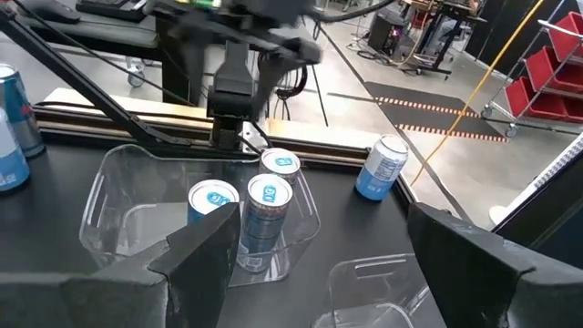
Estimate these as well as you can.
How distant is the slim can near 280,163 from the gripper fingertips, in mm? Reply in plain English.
My estimate: 278mm.
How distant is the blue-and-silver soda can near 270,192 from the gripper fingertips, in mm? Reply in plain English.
My estimate: 236mm.
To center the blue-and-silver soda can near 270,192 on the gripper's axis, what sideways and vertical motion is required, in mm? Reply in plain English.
Shift 40mm left and 93mm down.
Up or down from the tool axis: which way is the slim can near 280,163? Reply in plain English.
You'd move down.
